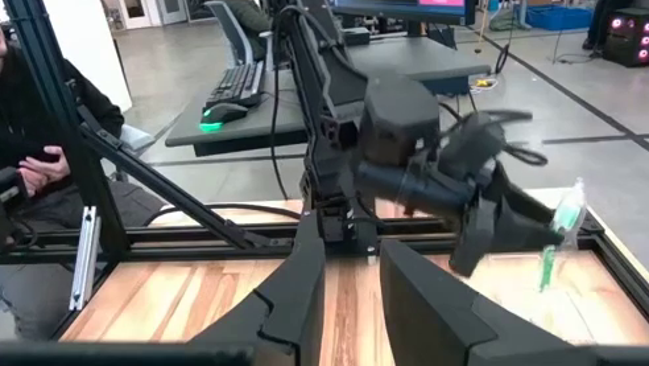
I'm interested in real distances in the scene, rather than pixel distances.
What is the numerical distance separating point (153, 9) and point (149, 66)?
0.858 m

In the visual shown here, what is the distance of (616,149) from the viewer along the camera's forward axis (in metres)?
2.745

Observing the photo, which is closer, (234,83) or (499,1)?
(234,83)

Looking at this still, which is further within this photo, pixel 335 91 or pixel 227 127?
pixel 227 127

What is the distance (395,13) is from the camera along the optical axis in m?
1.028

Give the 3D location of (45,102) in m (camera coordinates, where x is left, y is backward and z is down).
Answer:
(0.377, -0.563, -0.108)

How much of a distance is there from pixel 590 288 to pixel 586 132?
9.540 feet

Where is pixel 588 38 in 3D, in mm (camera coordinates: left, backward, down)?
(-2747, -4508, -1495)

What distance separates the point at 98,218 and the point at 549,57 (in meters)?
5.127

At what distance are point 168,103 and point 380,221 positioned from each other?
367.7cm

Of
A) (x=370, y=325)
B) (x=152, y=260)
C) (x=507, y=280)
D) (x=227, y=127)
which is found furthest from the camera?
(x=227, y=127)

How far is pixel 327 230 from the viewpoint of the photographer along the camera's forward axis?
2.080 ft

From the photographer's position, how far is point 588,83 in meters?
3.915

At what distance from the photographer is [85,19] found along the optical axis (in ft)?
11.507

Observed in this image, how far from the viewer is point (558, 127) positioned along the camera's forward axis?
3.140 m

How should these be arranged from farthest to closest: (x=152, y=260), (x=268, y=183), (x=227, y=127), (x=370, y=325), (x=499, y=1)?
(x=499, y=1), (x=268, y=183), (x=227, y=127), (x=152, y=260), (x=370, y=325)

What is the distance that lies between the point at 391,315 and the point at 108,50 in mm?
4321

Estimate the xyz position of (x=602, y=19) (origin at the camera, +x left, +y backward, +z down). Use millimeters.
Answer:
(-2748, -4296, -1620)

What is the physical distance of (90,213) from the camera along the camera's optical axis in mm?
636

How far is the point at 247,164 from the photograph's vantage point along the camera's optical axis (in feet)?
9.769

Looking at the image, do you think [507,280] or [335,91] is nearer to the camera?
[335,91]

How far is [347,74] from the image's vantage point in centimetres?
48.8

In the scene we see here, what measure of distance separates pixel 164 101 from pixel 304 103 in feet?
12.622
